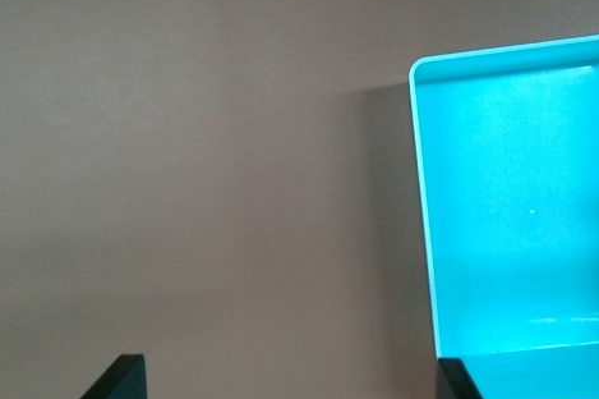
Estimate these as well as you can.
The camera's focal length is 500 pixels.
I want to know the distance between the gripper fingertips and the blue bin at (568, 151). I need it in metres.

0.435

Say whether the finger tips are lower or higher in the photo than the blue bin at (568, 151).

lower

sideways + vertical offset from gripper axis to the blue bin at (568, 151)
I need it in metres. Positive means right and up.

0.259, 0.058

